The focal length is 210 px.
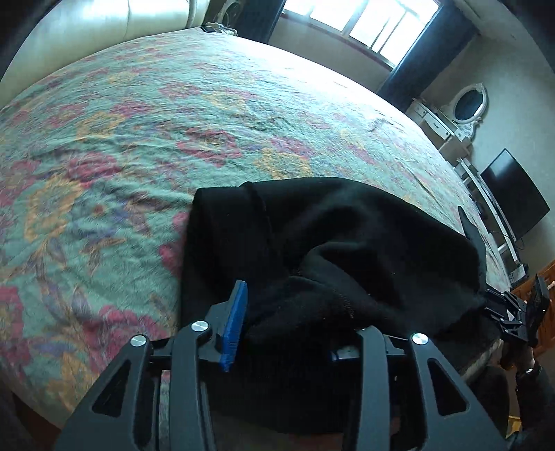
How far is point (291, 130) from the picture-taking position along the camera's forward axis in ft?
0.999

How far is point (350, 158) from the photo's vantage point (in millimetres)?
324

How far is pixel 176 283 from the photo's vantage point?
0.413ft

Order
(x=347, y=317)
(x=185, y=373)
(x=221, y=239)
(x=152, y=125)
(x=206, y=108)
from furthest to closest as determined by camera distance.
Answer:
(x=206, y=108) > (x=152, y=125) > (x=221, y=239) > (x=347, y=317) > (x=185, y=373)

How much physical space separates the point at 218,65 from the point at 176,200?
0.467 m

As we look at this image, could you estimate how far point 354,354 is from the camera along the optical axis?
0.220ft

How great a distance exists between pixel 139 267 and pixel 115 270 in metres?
0.019

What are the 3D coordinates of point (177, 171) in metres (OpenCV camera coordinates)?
(-0.094, -0.057, 0.177)

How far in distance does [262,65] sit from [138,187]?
0.619 meters

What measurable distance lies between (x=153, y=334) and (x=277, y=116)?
1.100 feet

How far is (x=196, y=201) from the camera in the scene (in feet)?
0.526

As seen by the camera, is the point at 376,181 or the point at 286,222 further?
the point at 376,181

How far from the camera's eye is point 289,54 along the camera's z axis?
2.966 ft

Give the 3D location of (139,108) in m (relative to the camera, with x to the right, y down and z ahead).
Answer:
(-0.188, -0.168, 0.207)

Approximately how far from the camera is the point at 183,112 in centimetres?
23.3

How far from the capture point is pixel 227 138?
0.234 m

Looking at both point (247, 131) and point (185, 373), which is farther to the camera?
point (247, 131)

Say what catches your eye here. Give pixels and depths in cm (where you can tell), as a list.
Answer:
- dark screen (513, 194)
- bright window (367, 20)
- oval mirror (465, 103)
- floral bedspread (173, 121): 21.5 cm
